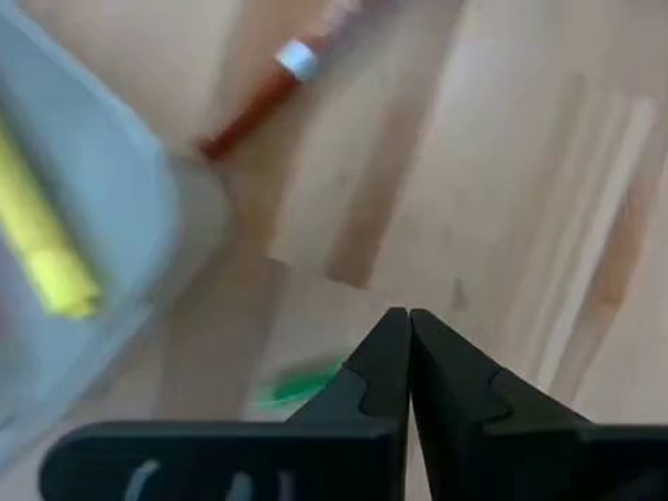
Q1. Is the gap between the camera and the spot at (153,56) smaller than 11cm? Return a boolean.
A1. false

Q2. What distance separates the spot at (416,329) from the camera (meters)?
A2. 0.092m

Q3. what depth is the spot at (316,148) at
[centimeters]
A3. 18.5cm

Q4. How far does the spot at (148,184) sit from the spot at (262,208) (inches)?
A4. 1.8in

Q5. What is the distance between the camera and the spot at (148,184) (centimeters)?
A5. 18.9cm

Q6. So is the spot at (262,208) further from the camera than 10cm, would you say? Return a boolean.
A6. true

